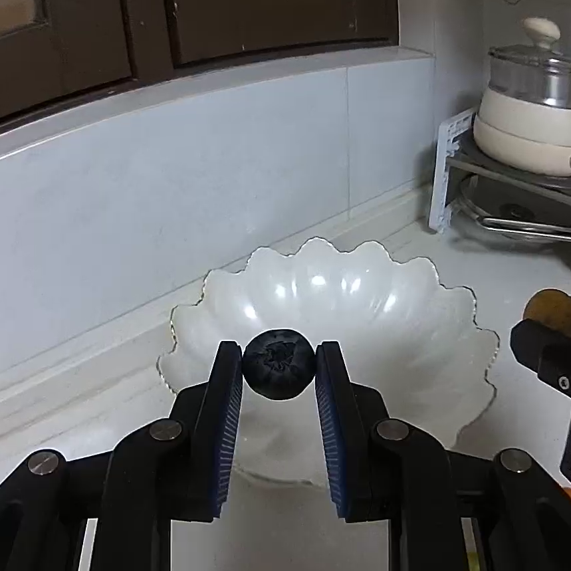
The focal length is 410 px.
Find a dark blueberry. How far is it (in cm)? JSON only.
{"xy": [280, 373], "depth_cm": 11.5}
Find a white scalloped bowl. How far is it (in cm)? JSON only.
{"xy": [416, 303], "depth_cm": 39.6}
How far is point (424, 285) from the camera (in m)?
0.40
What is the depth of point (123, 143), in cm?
31.2
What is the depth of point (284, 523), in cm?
25.5
